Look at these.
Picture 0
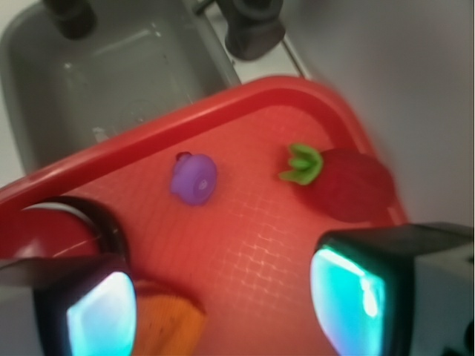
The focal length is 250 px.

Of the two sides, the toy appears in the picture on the right.
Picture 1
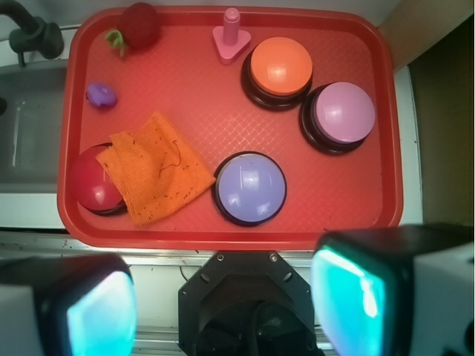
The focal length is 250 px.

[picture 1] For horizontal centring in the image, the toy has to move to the right.
